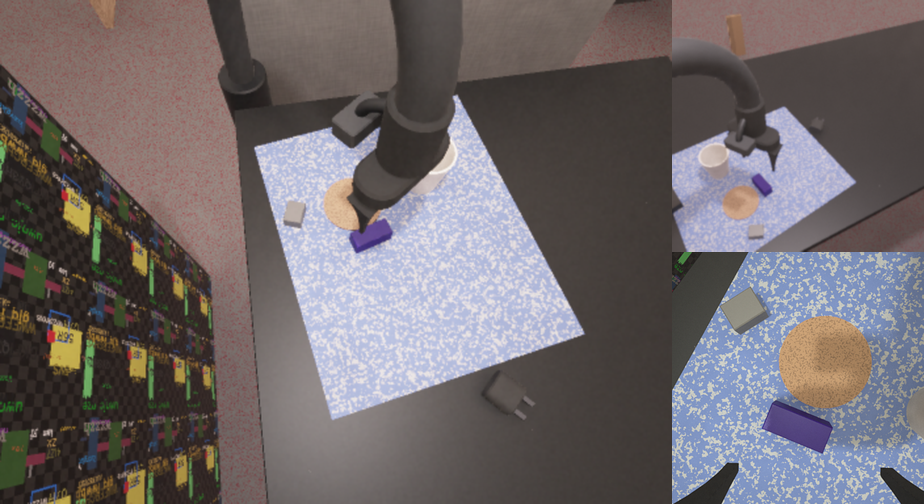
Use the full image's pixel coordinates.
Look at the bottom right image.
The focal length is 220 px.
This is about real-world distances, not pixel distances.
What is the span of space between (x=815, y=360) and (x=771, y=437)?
3.79 inches

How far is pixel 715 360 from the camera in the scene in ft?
0.768

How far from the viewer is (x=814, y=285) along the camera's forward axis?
0.763ft

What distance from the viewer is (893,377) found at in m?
0.230

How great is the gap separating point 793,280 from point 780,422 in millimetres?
151

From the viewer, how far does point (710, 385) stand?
0.234m

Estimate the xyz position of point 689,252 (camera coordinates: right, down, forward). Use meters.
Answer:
(-0.317, -0.365, 0.623)

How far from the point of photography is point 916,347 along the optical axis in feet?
0.754

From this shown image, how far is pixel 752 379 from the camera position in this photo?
233 millimetres

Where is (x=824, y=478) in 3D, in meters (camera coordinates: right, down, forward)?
(0.028, 0.107, 0.231)

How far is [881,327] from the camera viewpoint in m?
0.231

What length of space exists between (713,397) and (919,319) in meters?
0.236

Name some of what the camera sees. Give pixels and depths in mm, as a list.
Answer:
- block (798,426): 201 mm
- coaster (825,361): 228 mm

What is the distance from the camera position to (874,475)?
23.0 cm

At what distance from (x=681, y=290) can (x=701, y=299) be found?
26mm
